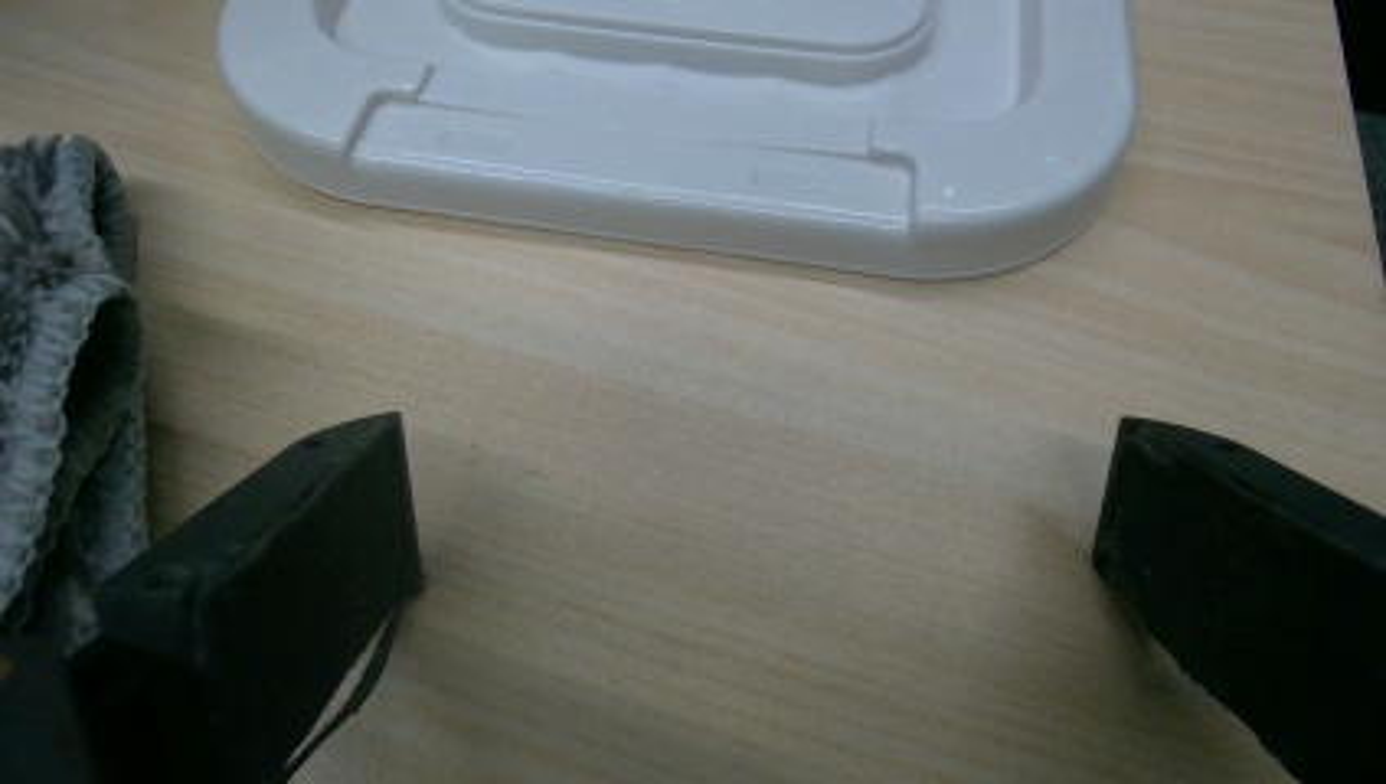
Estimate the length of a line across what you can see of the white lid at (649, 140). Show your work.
Real size ≈ 14.7 cm
Edge pixels: (256, 140), (1126, 140)
Apparent size = 1126 - 256 = 870 px
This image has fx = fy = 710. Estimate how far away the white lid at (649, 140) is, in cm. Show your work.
Depth = focal length · real size / apparent size = 710 · 14.7 / 870 = 12.0 cm
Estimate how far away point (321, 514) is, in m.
0.064
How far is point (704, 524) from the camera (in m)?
0.099
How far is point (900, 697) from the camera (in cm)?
8.9
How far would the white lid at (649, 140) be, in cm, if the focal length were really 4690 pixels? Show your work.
Depth = focal length · real size / apparent size = 4690 · 14.7 / 870 = 79.2 cm
